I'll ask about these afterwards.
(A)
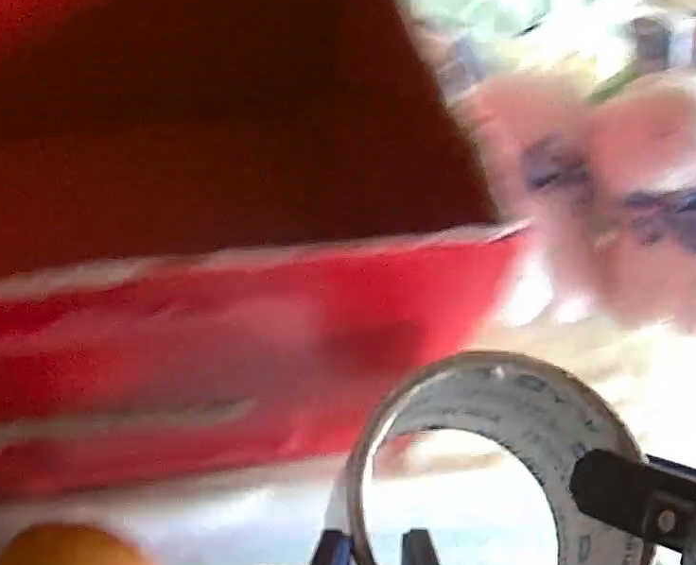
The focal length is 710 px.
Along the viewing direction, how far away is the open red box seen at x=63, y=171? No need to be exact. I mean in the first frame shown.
308 mm
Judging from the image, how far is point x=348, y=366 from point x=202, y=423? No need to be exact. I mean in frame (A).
49 mm
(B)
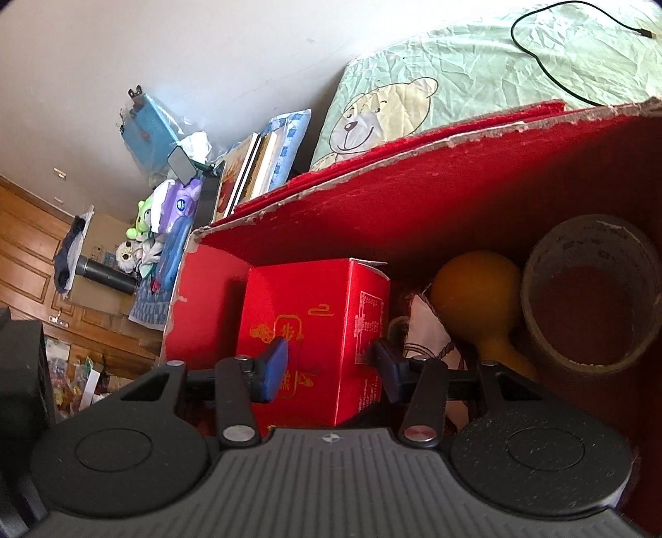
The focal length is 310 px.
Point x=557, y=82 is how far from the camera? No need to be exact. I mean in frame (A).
301 mm
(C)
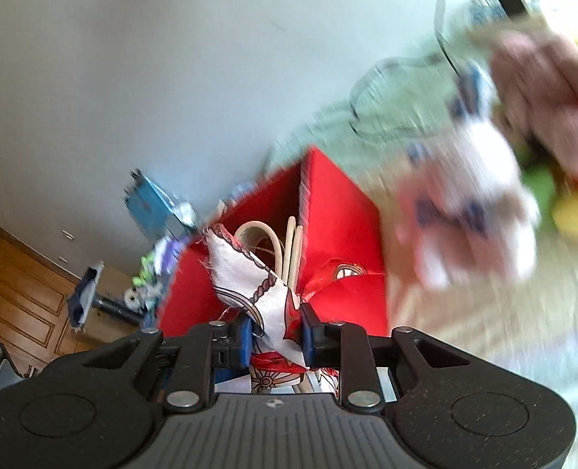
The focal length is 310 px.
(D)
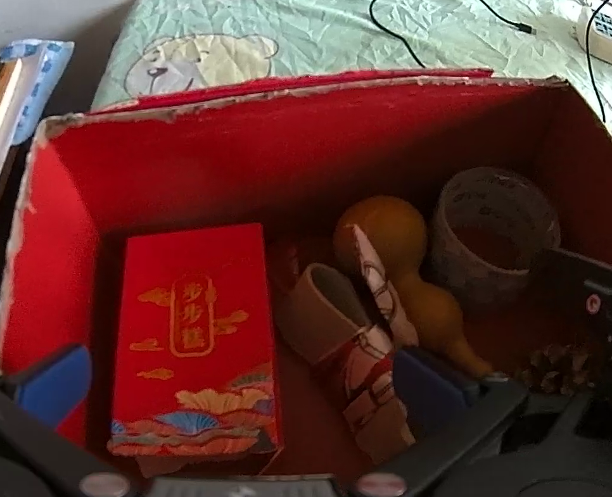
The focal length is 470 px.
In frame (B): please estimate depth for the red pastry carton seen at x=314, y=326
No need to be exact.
137 mm
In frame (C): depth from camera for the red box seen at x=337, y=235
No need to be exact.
282 mm
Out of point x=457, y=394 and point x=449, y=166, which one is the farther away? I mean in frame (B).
point x=449, y=166
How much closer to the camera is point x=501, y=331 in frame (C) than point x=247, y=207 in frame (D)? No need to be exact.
78 mm
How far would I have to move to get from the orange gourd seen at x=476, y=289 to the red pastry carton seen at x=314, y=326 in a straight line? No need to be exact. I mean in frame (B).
86 mm
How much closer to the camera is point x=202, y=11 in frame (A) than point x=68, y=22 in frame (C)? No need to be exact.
232 mm
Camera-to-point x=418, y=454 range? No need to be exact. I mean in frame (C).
40 mm
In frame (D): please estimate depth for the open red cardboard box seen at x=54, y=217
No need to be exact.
200 mm
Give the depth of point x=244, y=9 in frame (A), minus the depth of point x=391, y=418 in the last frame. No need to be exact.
84 mm
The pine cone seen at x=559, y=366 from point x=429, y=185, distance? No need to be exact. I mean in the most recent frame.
136 mm
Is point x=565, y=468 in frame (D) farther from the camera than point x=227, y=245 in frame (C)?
nope
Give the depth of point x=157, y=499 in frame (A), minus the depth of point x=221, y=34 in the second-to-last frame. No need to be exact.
-340 mm
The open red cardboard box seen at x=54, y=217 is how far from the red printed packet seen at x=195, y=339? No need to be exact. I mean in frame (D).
92 mm
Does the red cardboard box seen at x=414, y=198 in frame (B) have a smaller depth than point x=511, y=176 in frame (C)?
yep
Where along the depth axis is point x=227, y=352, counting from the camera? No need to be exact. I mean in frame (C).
90 mm
